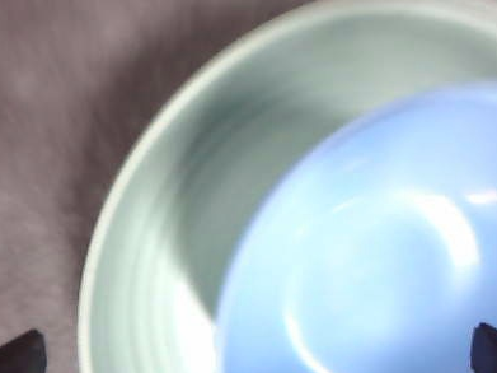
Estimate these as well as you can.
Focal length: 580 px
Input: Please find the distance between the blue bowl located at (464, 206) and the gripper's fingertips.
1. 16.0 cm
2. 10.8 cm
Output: 2
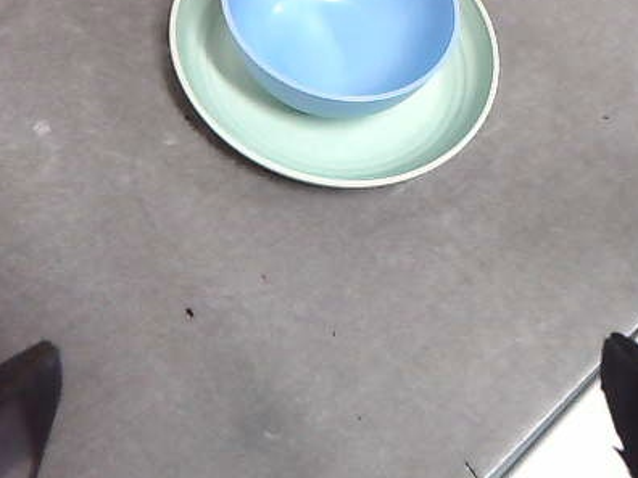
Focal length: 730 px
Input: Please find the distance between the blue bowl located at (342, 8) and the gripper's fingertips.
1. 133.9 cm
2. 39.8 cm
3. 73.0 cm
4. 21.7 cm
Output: 2
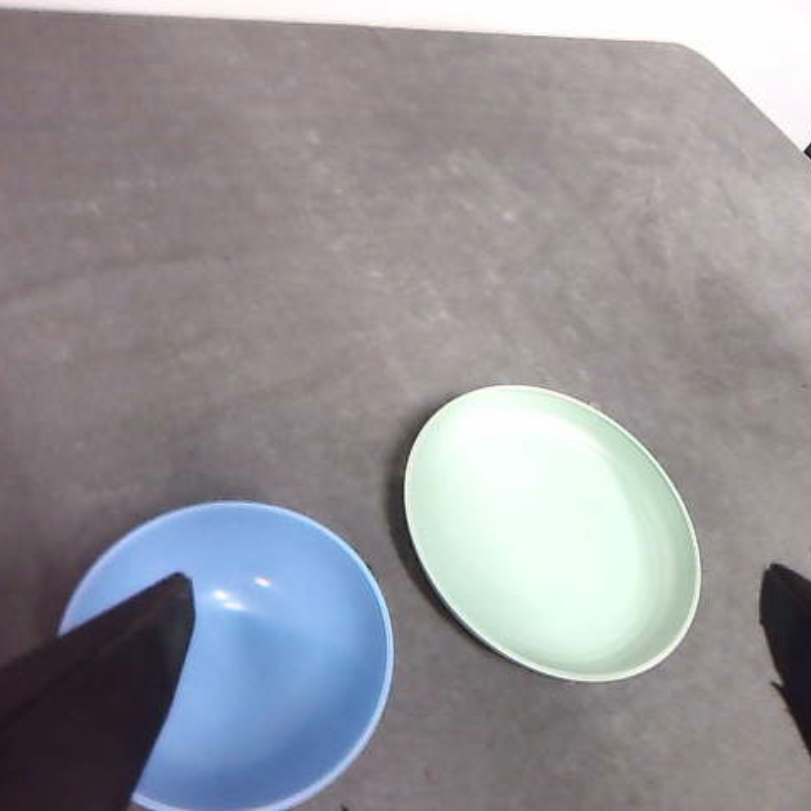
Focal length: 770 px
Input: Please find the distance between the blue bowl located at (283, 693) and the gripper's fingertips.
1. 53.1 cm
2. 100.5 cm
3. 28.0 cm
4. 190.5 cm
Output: 3
